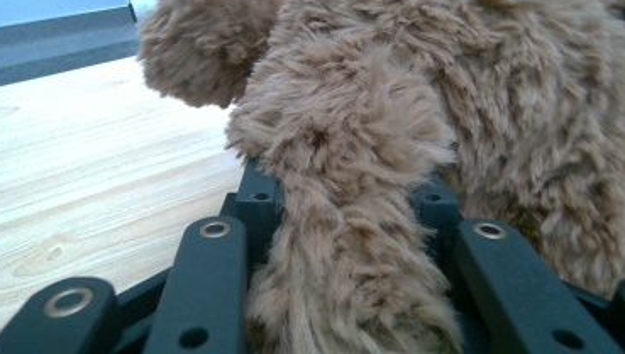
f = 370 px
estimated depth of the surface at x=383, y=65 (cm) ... 9.6
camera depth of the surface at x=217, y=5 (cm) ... 14.8
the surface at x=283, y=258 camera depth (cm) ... 7.9
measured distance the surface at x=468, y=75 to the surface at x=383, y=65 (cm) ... 2.4
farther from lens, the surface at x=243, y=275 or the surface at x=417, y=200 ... surface at x=417, y=200
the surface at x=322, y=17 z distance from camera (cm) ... 9.6
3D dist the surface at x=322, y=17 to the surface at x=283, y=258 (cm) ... 6.2
